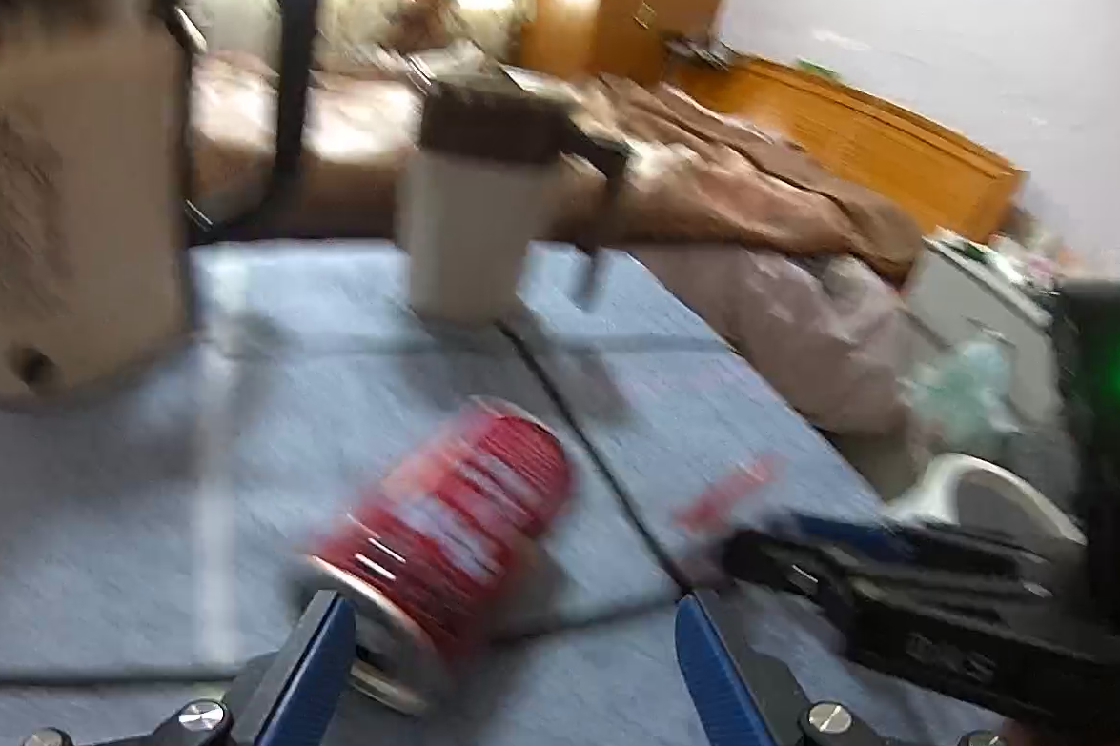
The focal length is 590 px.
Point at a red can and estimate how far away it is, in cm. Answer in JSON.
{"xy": [433, 546], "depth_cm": 14.4}
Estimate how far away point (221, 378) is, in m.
0.24
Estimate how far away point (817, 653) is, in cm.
19.1
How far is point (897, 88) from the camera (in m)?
1.22
